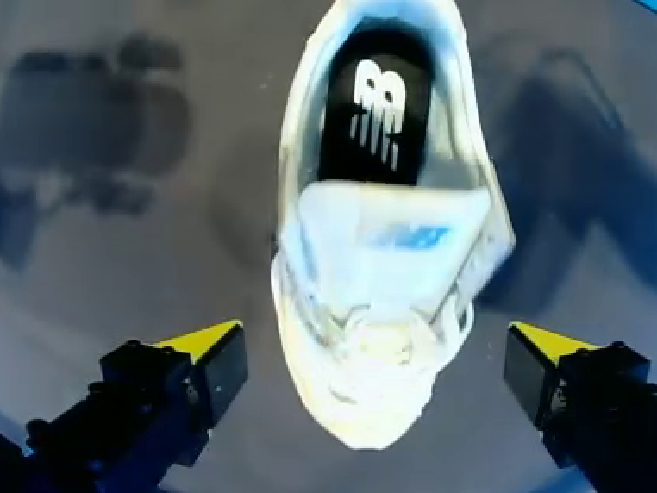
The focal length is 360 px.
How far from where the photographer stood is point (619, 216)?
0.240m

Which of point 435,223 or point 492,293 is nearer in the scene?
point 435,223

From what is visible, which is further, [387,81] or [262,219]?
[262,219]

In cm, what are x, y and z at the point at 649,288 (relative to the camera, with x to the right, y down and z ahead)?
(31.4, 5.7, 25.7)

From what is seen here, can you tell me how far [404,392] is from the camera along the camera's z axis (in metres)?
0.179

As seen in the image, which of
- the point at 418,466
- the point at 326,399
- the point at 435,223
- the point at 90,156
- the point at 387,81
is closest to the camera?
the point at 435,223

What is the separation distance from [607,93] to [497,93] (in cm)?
11.2

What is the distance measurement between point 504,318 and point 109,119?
34.4 centimetres

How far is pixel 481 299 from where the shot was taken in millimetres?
257

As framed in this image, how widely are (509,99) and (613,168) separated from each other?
11.7 cm

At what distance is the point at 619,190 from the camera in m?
0.235

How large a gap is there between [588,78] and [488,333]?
0.226 meters

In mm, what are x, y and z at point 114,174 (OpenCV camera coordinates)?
(-165, -48, 240)

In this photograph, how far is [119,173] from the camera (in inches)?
9.43

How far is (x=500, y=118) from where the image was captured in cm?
22.5

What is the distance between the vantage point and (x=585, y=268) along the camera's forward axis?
25.1 centimetres

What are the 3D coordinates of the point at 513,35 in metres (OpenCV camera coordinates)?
(0.134, -0.154, 0.209)

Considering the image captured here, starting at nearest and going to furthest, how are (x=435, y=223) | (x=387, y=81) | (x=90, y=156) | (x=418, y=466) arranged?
(x=435, y=223), (x=387, y=81), (x=90, y=156), (x=418, y=466)

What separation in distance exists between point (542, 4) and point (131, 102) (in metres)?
0.327

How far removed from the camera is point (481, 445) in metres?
0.295

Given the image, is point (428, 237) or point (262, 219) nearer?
point (428, 237)

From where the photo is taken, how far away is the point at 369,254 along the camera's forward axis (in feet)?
0.439

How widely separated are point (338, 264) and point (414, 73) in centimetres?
11.3
